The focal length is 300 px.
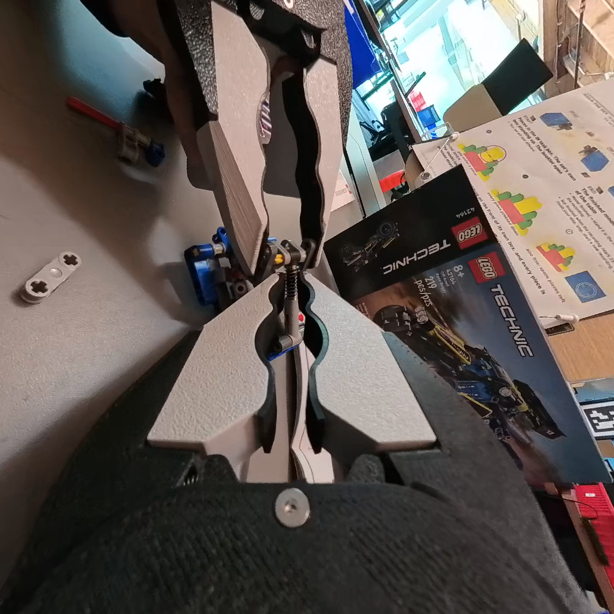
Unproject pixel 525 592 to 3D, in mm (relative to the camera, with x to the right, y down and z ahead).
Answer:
(30, 39, 44)

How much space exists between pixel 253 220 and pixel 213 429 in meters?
0.091

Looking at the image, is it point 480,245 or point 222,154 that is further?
point 480,245

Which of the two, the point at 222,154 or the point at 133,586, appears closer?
the point at 133,586

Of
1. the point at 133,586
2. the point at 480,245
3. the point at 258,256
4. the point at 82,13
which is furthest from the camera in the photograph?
the point at 480,245

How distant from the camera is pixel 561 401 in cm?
23.2

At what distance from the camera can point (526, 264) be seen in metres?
0.343

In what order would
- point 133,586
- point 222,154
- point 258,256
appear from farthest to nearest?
point 258,256 → point 222,154 → point 133,586

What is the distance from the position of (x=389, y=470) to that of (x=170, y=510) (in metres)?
0.041

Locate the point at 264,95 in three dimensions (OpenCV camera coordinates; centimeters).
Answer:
(-1.9, -9.1, 12.4)

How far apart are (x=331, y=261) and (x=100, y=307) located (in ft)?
0.730

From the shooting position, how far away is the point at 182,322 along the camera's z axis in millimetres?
152

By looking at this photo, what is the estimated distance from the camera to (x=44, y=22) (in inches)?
5.70

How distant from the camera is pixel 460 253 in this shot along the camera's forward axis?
246 mm

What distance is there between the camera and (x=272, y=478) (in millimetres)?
165

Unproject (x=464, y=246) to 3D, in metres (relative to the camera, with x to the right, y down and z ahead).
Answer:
(0.125, -0.049, 0.243)

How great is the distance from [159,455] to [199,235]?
0.487 ft

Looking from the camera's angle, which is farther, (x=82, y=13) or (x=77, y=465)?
(x=82, y=13)

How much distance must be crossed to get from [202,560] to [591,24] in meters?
7.314

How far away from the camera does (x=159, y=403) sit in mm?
70

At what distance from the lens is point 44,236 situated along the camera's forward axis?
0.373ft

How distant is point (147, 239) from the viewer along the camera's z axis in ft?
0.497

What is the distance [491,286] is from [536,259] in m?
0.158
